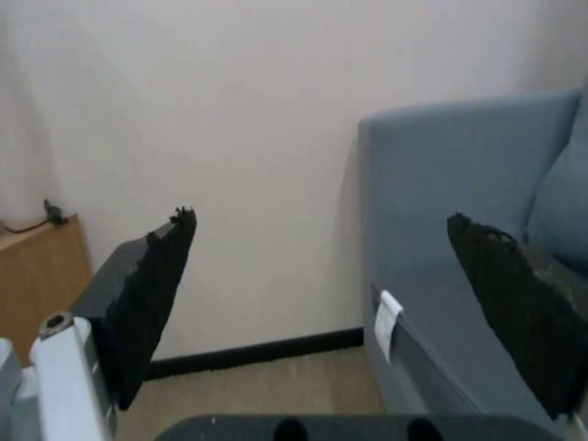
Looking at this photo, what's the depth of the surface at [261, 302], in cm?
96.8 centimetres.
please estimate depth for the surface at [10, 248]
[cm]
63.2 centimetres.
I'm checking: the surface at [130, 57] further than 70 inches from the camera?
No.
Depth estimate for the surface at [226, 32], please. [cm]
81.8 centimetres.
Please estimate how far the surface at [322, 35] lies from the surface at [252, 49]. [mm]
200 millimetres.
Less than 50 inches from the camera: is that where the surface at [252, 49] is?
Yes.
